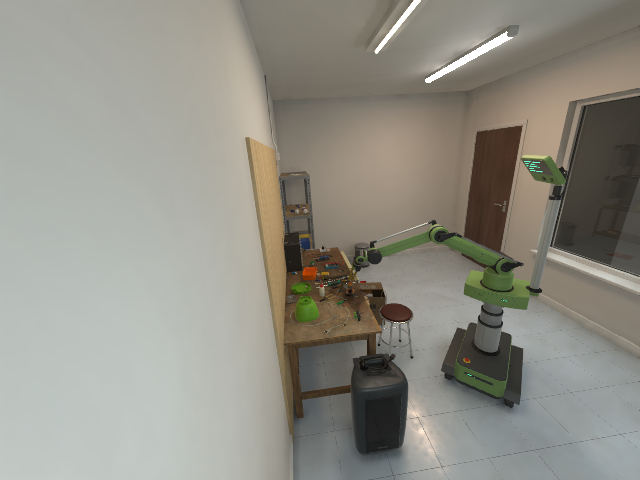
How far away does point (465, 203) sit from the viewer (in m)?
4.090

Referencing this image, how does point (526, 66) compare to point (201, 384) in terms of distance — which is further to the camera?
point (526, 66)

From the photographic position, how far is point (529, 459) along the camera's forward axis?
1.496 metres

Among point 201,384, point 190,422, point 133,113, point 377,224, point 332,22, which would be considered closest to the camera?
point 133,113

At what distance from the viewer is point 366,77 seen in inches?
109.71

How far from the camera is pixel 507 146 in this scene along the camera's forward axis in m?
3.214

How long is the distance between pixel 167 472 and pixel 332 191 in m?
3.928

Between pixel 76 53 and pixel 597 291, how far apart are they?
3651 mm

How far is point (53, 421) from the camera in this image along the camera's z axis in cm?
17.8

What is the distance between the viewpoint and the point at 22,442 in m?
0.158

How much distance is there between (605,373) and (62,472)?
3.211 m

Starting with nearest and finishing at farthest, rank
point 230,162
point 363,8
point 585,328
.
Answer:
point 230,162
point 363,8
point 585,328

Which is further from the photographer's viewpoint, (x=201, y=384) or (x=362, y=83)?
(x=362, y=83)

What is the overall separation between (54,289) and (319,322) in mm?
1665

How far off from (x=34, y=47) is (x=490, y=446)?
7.827ft

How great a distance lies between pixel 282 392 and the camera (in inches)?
58.57

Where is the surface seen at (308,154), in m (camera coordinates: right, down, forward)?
(-0.177, -1.318, 3.844)

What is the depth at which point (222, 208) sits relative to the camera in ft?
2.088

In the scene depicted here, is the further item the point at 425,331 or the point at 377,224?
the point at 377,224

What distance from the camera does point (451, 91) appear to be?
378.7 centimetres

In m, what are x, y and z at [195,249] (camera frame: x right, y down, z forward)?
(-0.223, 0.017, 0.448)

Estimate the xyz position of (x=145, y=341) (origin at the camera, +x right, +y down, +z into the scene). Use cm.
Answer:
(-20.0, 11.6, 28.6)

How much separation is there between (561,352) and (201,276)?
3.111 m
